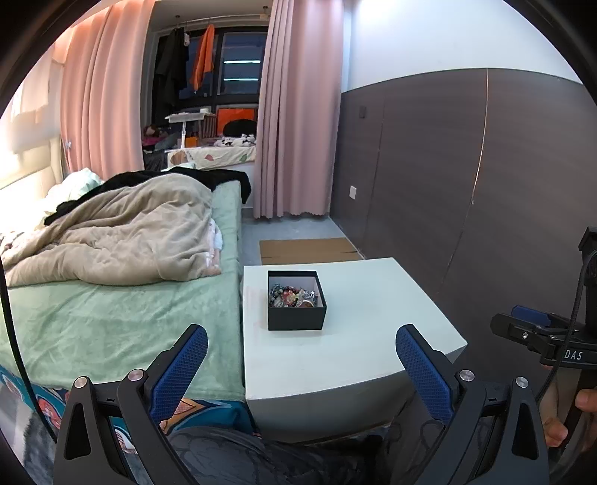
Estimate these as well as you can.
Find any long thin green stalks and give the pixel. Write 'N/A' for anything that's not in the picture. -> N/A
depth of the surface at (391, 179)
Use meters. Reply in plain English. -> Around 1.171 meters.
Does this frame include the dark panelled wall? (yes/no) -> Yes.
is there a black open box here
(yes/no) -> Yes.
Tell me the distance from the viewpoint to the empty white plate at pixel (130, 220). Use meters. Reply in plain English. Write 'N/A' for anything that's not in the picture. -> N/A
I'd like to know the distance between the surface at (102, 251) and the surface at (162, 128). Use meters. Reply in plain English. -> Best guess: 2.402 meters.
